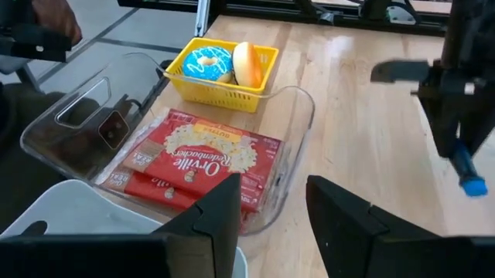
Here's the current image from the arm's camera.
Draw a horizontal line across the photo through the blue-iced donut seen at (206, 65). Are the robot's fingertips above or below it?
below
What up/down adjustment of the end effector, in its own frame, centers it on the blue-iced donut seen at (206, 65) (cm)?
up 2.9 cm
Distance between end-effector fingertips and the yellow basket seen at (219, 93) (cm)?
27.7 cm
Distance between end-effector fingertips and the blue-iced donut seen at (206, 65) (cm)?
30.5 cm
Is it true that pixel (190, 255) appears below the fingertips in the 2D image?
yes
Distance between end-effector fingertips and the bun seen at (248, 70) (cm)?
27.6 cm
